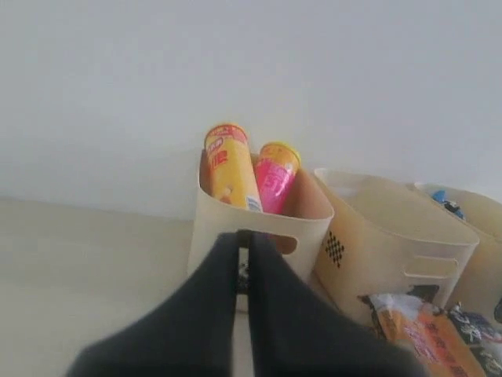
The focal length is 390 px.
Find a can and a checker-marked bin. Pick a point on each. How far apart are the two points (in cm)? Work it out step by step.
Can: at (234, 188), depth ≈ 49.7 cm
Checker-marked bin: at (391, 243), depth ≈ 47.0 cm
Difference in the image plane ≈ 20.2 cm
Depth difference = 49.7 - 47.0 = 2.7 cm
Total distance = sqrt(difference in the image plane^2 + depth difference^2) = sqrt(20.2^2 + 2.7^2) = 20.4 cm
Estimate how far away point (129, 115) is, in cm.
60.2
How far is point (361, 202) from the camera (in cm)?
69.9
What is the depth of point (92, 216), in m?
0.652
